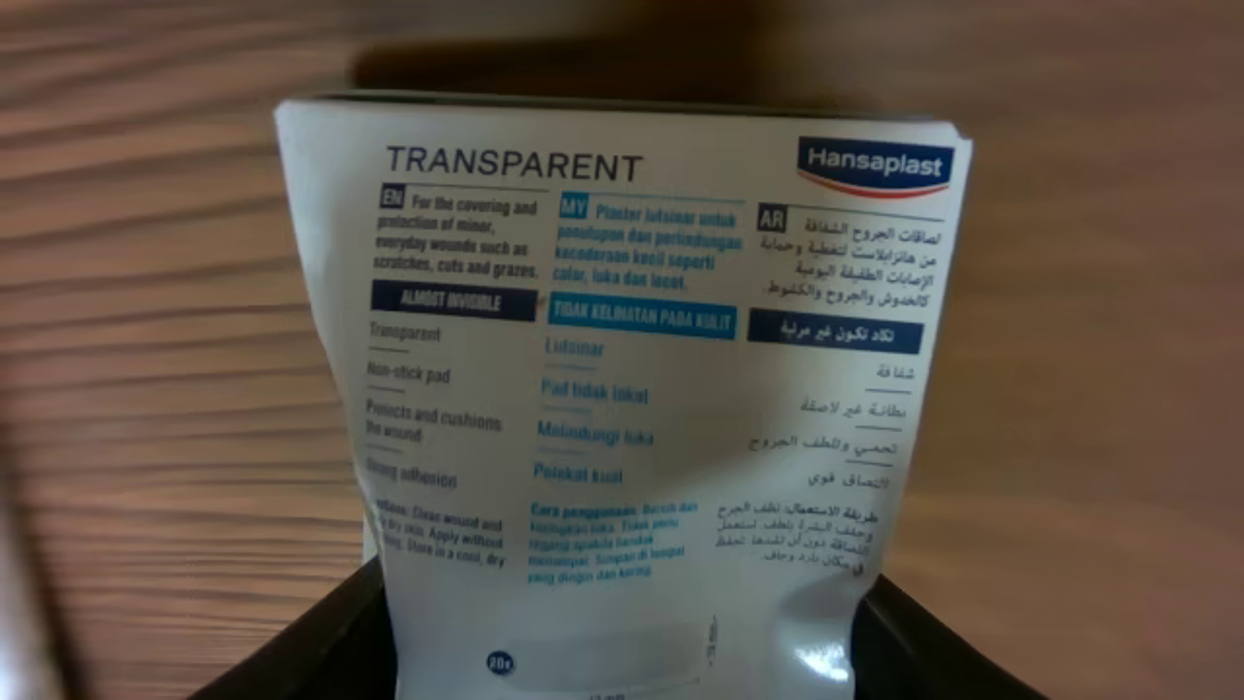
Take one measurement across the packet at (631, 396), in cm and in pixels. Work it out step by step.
Real size: about 6.6 cm
Endpoints: (343, 396), (922, 396)
Apparent size = 922 - 343 = 579 px
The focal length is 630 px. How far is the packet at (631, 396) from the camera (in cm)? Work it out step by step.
Depth = focal length * real size / apparent size = 630 * 6.6 / 579 = 7.2 cm
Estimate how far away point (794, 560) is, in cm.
7.3
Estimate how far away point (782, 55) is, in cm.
8.7
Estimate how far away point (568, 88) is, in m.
0.091
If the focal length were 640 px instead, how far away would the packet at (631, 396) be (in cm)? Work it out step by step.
Depth = focal length * real size / apparent size = 640 * 6.6 / 579 = 7.3 cm
